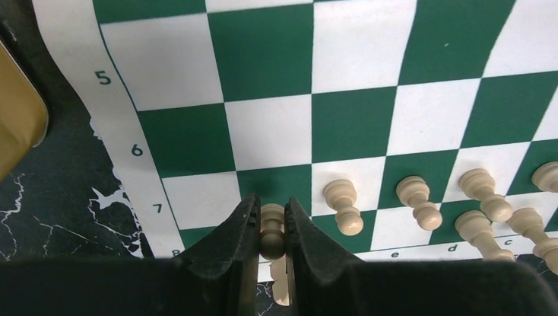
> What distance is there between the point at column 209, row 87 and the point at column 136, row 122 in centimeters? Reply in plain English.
Estimated: 3.6 centimetres.
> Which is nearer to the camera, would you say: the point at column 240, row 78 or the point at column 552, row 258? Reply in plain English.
The point at column 240, row 78.
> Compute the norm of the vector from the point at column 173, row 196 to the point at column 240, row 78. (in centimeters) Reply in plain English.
It's about 7.2 centimetres.
